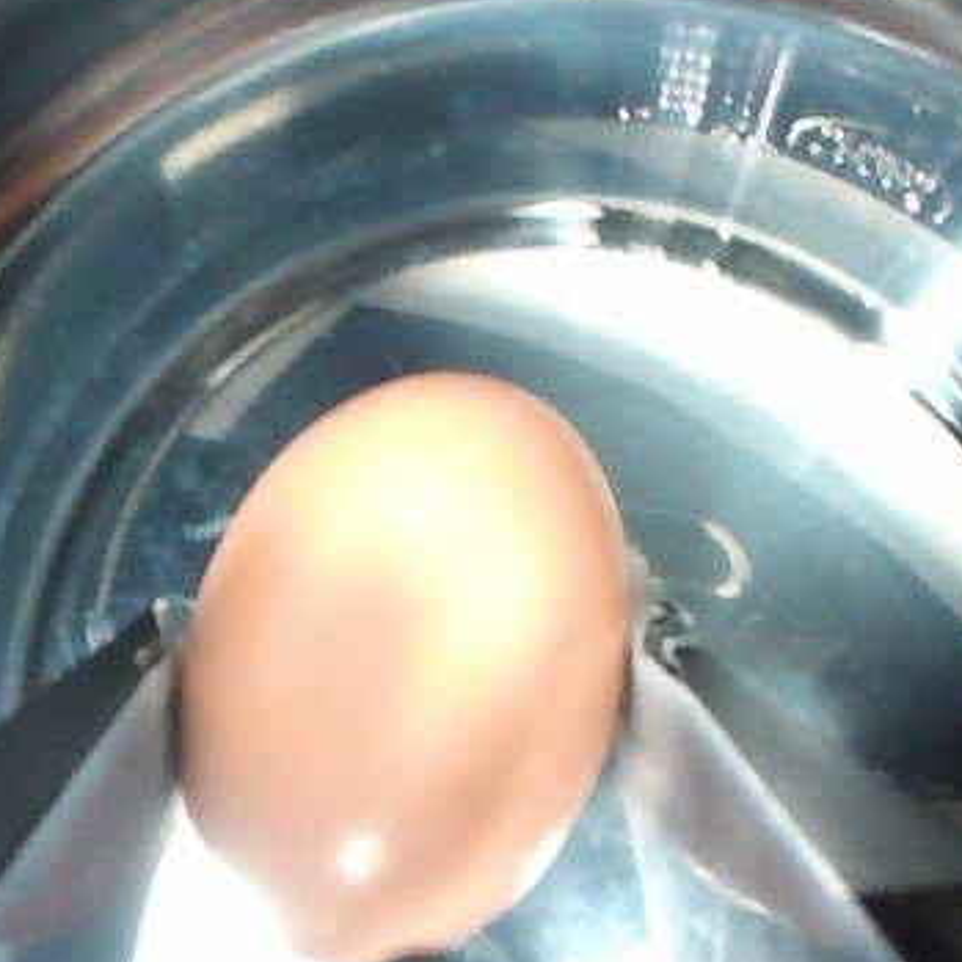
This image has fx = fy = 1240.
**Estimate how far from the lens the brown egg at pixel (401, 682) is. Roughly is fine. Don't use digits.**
Eleven centimetres.

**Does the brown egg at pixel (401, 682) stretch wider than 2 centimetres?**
Yes.

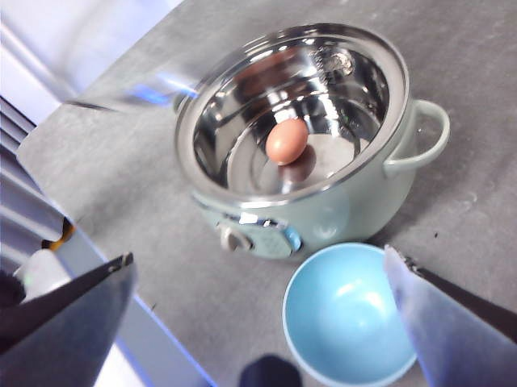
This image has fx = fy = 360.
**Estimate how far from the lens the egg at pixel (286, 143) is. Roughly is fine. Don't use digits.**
Forty centimetres.

